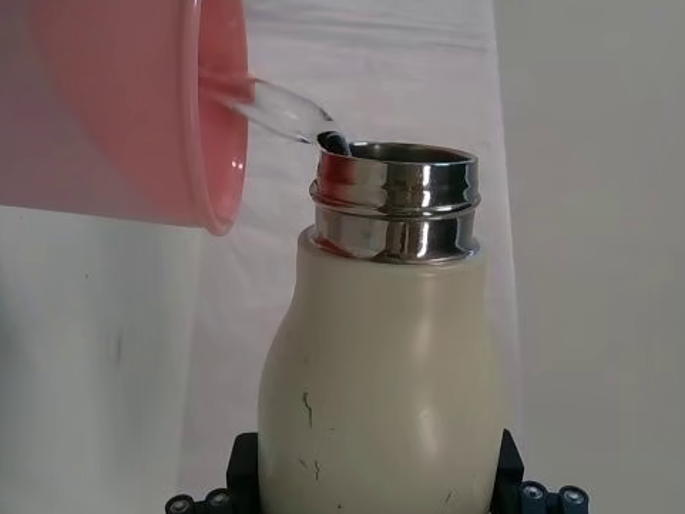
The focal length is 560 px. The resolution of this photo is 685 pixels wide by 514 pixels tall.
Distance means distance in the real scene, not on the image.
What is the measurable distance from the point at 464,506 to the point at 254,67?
563mm

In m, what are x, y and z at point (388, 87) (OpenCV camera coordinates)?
(0.050, -0.188, 0.623)

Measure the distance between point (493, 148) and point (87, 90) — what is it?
553 millimetres

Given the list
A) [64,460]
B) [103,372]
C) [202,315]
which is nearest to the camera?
[64,460]

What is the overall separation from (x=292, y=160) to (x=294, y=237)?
8.6 cm

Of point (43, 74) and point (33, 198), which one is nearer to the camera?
point (43, 74)

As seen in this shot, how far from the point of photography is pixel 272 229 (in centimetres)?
56.0

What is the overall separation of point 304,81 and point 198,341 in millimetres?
301

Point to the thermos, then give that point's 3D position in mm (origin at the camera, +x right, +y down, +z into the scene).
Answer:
(382,415), at (10, 38, 133)

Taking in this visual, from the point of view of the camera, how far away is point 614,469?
608 mm

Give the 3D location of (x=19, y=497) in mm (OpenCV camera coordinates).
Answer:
(-116, 86, 200)

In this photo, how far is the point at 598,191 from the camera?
0.661 meters

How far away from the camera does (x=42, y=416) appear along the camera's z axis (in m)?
0.215

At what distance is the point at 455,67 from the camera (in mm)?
639

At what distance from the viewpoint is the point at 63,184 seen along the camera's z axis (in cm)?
12.0

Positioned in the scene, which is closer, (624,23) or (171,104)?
(171,104)

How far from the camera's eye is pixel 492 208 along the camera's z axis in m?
0.582

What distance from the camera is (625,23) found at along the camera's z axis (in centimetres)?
70.4
